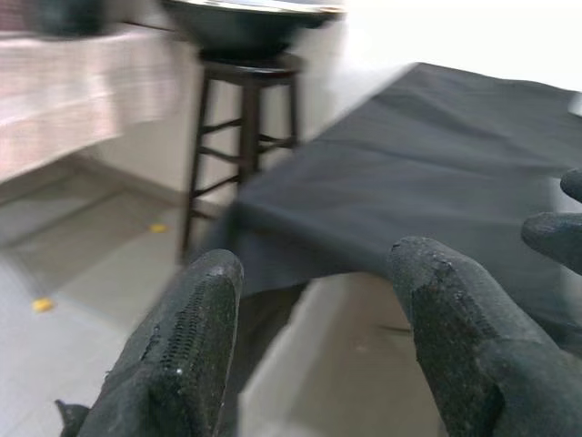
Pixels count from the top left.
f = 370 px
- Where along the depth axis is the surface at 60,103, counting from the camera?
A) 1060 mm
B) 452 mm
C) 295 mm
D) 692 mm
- D
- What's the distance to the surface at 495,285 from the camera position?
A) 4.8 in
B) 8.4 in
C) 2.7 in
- C
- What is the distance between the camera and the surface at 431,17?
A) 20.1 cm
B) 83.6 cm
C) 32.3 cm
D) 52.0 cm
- B
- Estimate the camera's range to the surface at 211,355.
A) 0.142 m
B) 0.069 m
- B
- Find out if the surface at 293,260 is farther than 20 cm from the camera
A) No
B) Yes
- B
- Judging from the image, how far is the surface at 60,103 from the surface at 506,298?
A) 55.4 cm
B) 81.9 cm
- B
